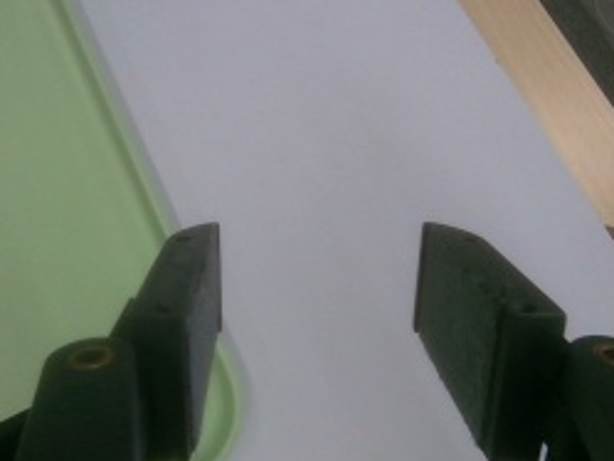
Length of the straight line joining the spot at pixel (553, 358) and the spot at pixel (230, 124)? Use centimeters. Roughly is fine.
24 cm.
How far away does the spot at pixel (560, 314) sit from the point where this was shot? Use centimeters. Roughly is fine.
7 cm.
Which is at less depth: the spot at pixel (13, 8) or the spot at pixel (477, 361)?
The spot at pixel (477, 361).
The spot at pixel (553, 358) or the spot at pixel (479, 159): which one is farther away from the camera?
The spot at pixel (479, 159).
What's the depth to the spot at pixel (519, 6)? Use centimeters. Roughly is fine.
42 cm.
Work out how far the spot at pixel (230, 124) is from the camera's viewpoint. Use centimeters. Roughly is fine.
29 cm.
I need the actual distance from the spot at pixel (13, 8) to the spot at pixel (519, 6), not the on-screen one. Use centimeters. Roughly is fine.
35 cm.
